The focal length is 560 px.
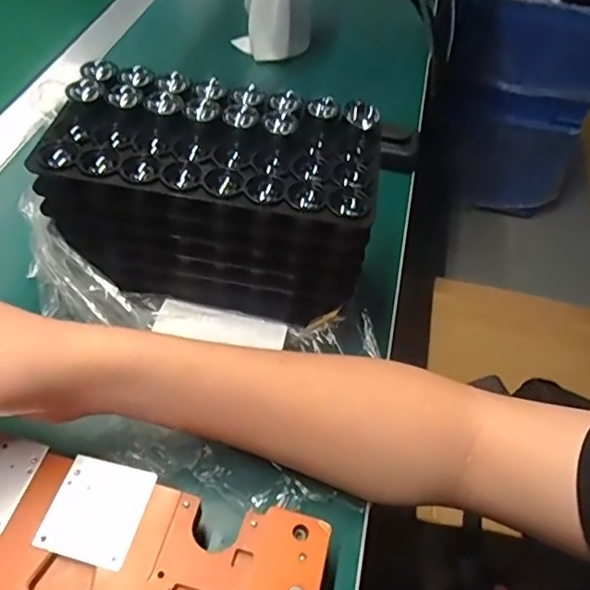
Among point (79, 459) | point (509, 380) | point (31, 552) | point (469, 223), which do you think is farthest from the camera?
point (469, 223)

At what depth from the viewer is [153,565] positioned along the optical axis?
0.27 metres

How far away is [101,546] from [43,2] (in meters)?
0.77

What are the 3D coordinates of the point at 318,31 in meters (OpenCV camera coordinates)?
(0.028, -0.308, 0.653)

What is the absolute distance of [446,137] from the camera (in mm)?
1352

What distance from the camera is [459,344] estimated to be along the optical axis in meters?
0.91

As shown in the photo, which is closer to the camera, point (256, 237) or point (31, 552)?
point (31, 552)

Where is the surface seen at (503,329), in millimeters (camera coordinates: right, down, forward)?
(338, 56, 903)

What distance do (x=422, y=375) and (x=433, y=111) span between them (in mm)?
1099

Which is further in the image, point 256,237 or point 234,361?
point 256,237

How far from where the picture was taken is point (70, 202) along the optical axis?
1.074 ft

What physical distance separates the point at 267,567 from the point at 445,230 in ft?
4.85

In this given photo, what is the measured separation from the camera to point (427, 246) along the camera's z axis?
5.506ft

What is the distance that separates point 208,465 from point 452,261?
151.0cm

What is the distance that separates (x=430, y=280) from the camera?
1739mm

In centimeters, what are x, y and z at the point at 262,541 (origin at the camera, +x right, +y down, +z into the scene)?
(-1.6, 12.3, 27.9)

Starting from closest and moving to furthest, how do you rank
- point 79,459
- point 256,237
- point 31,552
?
1. point 31,552
2. point 79,459
3. point 256,237

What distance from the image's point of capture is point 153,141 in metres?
0.33

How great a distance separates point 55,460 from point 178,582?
0.09 metres

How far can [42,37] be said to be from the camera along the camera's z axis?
2.630 feet

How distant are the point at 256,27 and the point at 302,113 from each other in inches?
12.52

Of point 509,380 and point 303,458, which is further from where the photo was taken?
point 509,380

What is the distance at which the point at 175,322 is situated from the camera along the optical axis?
34.5cm
